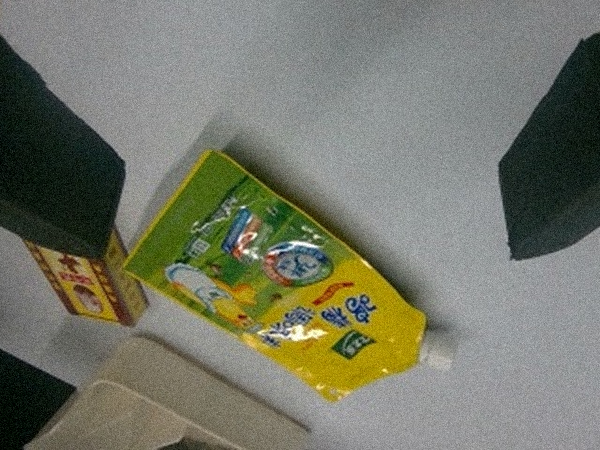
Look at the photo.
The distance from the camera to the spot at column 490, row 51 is 15.1 centimetres.
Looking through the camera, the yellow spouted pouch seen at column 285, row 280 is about 25.0 centimetres away.
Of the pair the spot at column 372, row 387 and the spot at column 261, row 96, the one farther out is the spot at column 372, row 387.
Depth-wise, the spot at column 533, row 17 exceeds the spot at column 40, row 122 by 6.5 centimetres.
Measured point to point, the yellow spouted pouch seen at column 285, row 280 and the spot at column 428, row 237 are 8.9 centimetres apart.
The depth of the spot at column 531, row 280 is 21.6 centimetres.
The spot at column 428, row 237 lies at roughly 21.8 centimetres from the camera.
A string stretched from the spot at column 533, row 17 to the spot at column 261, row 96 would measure 11.7 centimetres.
